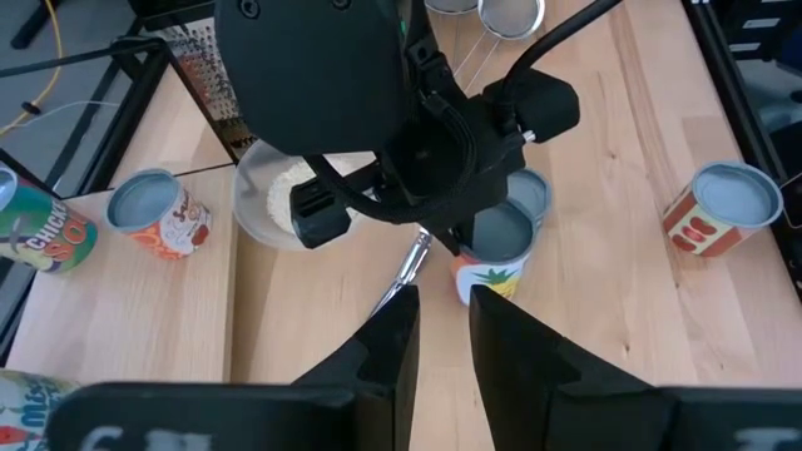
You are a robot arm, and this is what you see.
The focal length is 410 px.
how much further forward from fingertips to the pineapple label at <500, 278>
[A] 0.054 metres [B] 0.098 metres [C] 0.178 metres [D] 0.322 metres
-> [C] 0.178 metres
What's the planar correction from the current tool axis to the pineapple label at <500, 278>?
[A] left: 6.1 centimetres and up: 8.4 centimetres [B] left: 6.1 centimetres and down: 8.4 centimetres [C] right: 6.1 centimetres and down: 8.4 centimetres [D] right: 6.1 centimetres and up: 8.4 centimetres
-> [C] right: 6.1 centimetres and down: 8.4 centimetres
